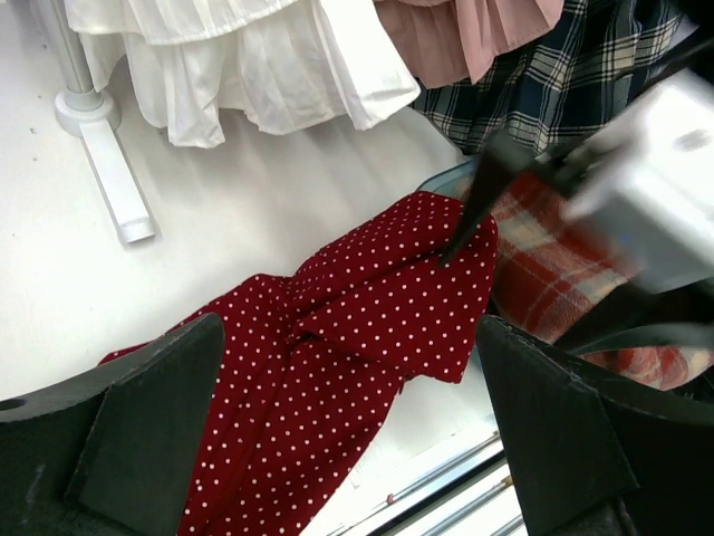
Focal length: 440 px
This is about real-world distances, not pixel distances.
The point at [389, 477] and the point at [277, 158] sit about 36.6 centimetres from each other.
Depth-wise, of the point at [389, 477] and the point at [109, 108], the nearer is the point at [389, 477].
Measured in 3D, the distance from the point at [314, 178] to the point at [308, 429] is 28.9 centimetres.
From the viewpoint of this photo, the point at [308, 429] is 35.2 centimetres away.
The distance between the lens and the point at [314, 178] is 51.5 centimetres.
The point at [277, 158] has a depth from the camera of 51.7 centimetres.
